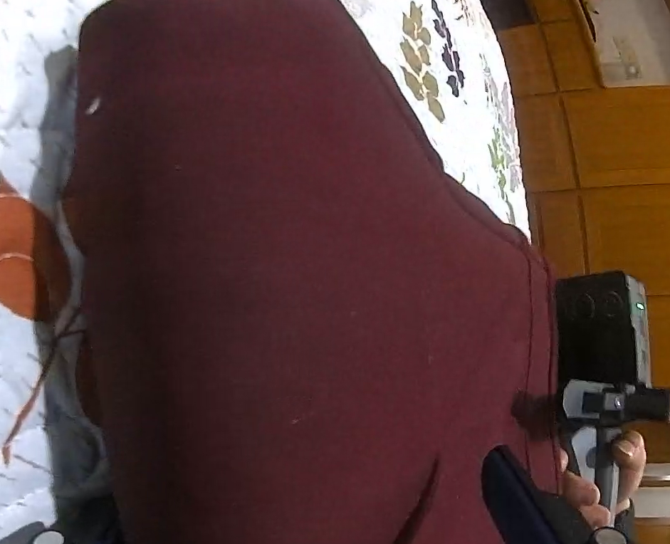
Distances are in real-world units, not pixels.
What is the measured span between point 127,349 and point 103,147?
3.9cm

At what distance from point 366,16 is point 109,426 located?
0.775ft

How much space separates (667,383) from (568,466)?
127.1 centimetres

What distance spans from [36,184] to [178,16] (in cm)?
4.5

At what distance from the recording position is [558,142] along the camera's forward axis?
1361 millimetres

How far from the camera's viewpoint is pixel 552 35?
1.372 m

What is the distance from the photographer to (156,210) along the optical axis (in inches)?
2.85

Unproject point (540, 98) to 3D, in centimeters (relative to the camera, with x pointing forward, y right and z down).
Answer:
(140.0, 74.1, -65.4)

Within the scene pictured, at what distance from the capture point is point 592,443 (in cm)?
27.6

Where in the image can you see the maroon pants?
(286,289)

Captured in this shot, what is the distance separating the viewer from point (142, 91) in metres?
0.073

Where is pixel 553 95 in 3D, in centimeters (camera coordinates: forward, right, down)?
(137.3, 78.3, -66.4)

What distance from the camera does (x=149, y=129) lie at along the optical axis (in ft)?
0.240

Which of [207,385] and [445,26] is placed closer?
[207,385]

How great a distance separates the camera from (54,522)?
6.8 centimetres

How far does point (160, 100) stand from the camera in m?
0.074

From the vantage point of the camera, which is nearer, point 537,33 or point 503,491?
point 503,491

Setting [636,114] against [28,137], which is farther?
[636,114]
